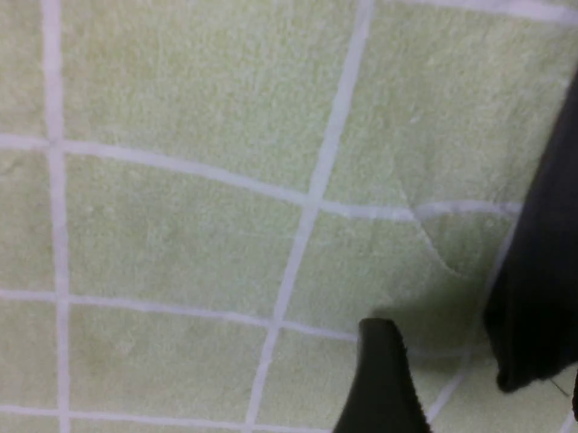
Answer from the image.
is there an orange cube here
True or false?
False
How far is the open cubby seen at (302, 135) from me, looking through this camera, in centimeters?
The camera can't see the open cubby from here.
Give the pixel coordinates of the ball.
I don't see any ball in this image.
